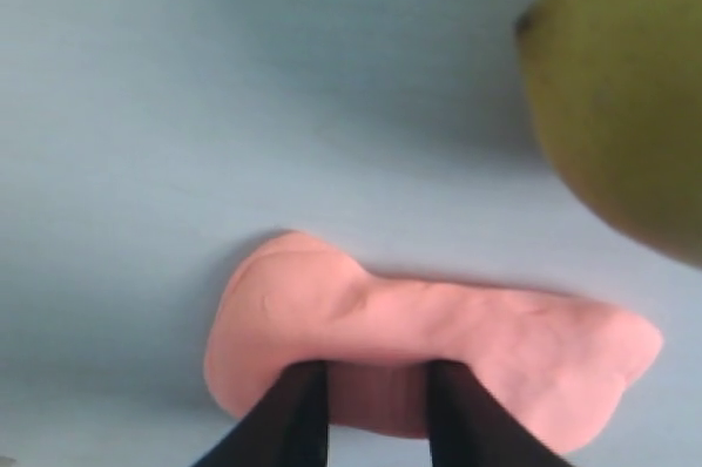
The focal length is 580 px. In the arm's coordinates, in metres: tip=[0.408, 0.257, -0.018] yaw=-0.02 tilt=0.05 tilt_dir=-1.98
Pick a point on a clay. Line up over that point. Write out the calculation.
Clay: pixel (557, 357)
Where the gripper would land: (381, 397)
Error right in the picture ~ 0.033 m
Error up in the picture ~ 0.015 m
Picture right, in the arm's axes = (cos(yaw), sin(yaw)) = (cos(-0.02), sin(-0.02)) = (1.000, -0.020)
Picture up, in the arm's axes = (-sin(yaw), cos(yaw)) = (0.020, 1.000)
Move = error right * picture right + error up * picture up = 0.033 * (1.000, -0.020) + 0.015 * (0.020, 1.000) = (0.033, 0.014) m
Goal = tip + move = (0.408, 0.257) + (0.033, 0.014) = (0.441, 0.271) m
Length of the move = sqrt(0.033**2 + 0.014**2) = 0.036 m
Lined up to begin with (within 0.02 m)? 0.036 >= 0.02, so no
